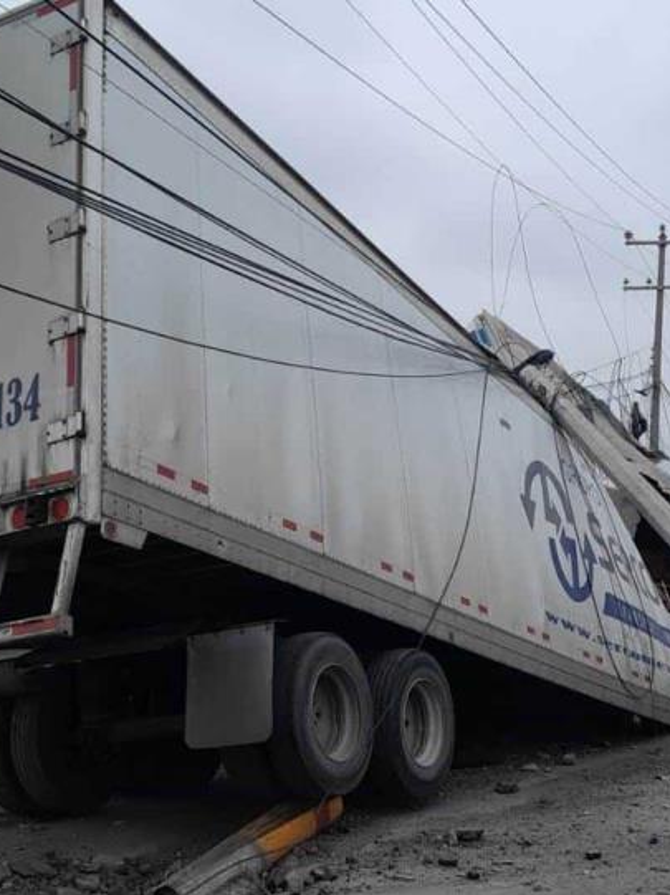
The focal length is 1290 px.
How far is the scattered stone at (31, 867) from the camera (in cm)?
737.1
